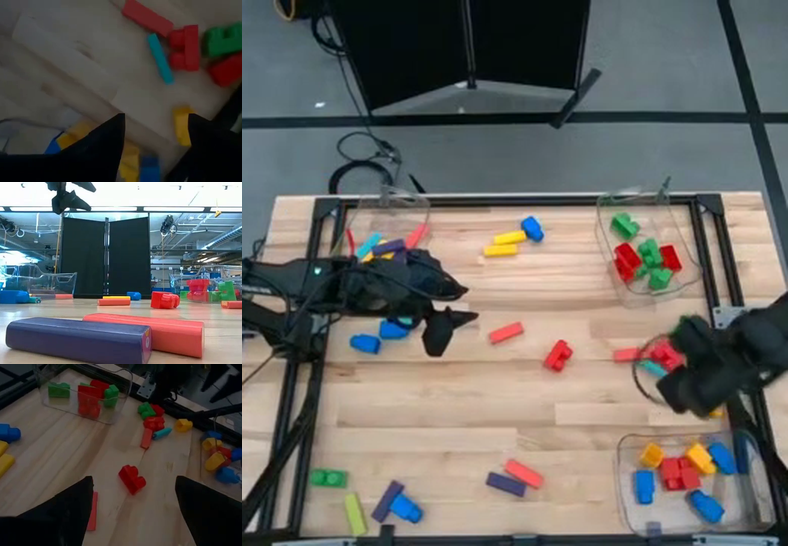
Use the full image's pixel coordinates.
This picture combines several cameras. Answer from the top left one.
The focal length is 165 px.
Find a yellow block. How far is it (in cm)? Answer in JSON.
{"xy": [182, 125], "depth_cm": 25.3}
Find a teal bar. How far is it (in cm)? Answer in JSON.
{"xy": [160, 57], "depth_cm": 24.3}
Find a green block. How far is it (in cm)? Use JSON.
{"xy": [228, 37], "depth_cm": 23.2}
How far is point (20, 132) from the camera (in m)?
0.297
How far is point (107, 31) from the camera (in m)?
0.257
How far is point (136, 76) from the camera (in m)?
0.271
